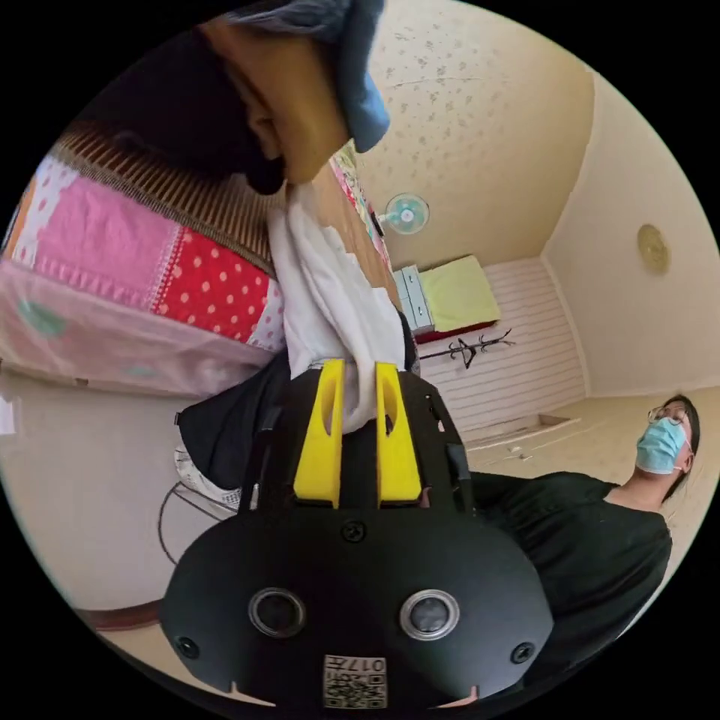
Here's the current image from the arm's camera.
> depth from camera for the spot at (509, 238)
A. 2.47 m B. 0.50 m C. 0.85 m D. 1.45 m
A
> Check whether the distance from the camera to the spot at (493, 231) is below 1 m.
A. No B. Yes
A
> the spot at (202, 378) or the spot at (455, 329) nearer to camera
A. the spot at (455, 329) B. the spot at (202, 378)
B
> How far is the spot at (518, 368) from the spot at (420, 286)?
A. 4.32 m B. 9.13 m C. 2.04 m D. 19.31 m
C
